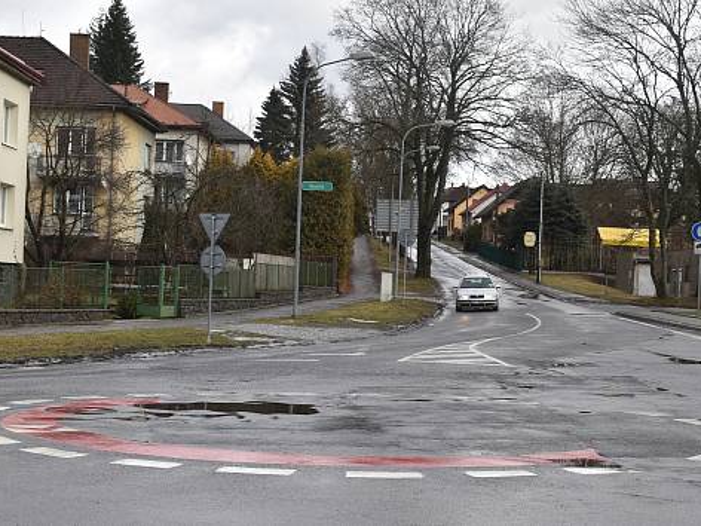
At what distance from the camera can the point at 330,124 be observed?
65.7 metres

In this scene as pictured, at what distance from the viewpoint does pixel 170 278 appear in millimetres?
32260

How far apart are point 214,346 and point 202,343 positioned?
28 centimetres

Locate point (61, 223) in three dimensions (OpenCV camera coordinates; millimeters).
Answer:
(-10867, -1483, 36889)

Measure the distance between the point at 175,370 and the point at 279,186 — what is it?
42.8 metres

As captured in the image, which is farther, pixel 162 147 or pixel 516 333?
pixel 162 147

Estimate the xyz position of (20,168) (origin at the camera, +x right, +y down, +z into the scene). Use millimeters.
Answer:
(-11098, -3171, 32989)

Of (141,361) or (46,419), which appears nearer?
(46,419)

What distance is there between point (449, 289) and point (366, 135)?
1101 centimetres

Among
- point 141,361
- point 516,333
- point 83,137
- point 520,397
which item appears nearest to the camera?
point 520,397

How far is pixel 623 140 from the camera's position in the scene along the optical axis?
5032cm

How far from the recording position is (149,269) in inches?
1253

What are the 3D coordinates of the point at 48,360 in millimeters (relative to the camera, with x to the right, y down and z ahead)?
(-5695, 1835, 18487)

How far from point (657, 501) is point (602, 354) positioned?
49.7 ft

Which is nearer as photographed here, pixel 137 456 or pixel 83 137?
pixel 137 456

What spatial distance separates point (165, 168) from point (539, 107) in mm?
23842

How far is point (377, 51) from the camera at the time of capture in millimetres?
57263

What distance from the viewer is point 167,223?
132ft

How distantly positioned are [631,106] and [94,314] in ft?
103

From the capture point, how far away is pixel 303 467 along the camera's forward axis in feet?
26.6

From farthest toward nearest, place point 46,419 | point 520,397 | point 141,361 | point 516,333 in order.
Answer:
point 516,333
point 141,361
point 520,397
point 46,419

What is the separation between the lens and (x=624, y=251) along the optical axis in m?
72.5

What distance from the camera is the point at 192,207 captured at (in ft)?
133
